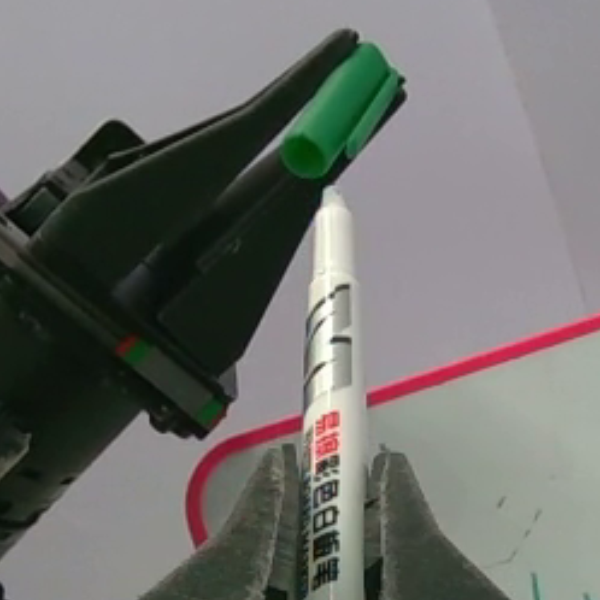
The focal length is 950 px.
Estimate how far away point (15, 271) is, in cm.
21.5
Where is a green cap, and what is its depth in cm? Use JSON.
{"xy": [350, 104], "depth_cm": 20.0}
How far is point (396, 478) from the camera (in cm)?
13.4
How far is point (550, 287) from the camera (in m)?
0.932
